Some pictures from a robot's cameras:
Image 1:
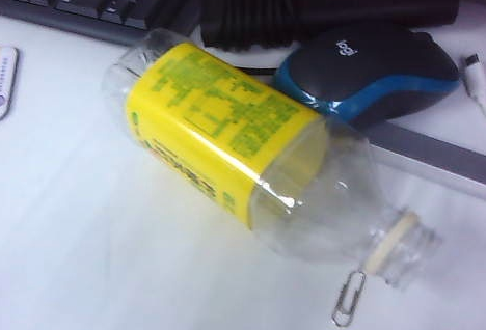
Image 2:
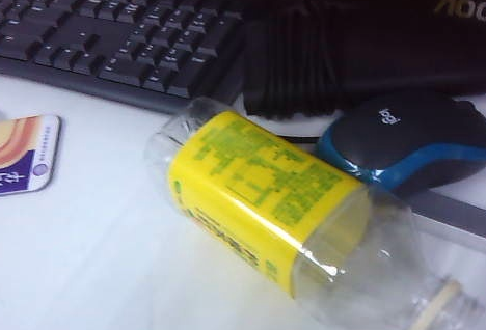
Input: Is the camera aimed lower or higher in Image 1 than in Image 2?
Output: lower
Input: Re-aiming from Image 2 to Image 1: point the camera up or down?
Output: down
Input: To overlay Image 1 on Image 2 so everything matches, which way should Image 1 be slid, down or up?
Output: down
